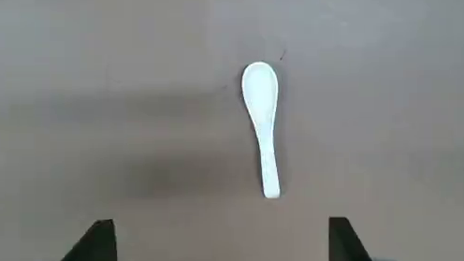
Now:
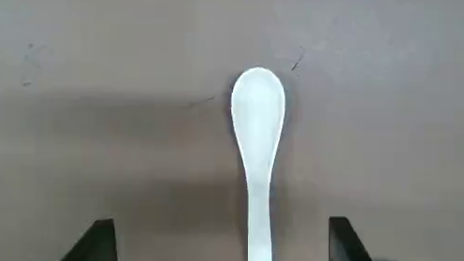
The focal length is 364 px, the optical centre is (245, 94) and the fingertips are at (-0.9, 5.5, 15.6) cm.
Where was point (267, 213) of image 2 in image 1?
[273, 155]
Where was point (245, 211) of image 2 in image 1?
[258, 157]
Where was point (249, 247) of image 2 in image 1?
[263, 178]
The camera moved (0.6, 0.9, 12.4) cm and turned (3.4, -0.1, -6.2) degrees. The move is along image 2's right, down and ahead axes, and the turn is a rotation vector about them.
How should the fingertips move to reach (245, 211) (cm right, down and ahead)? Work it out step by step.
In image 1: (258, 157)
Lens distortion: small
Without the rotation = (258, 157) rotated by (-3.4, 0.1, 6.2) degrees = (251, 181)
Parallax in y = 181 - 211 = -30 px
Pixels from centre = 181 - 94 = 87 px
Depth = (focal length * move down - pixels from centre * move ahead) / parallax = (364 * 0.9 - 87 * 12.4) / (-30) = (327.6 - 1078.8) / (-30) = -751.2 / (-30) = 25.0 cm
Right of the camera = (x - centre x) * depth / focal length = (245 - 245) * 25.0 / 364 = 0.0 cm
Down from the camera = (y - centre y) * depth / focal length = (211 - 94) * 25.0 / 364 = 8.0 cm
Offset = (right, down, depth) - fingertips = (0.0, 8.0, 25.0) - (-0.9, 5.5, 15.6) = (0.9, 2.5, 9.4) cm
Would closing now pinch that exact spot? no
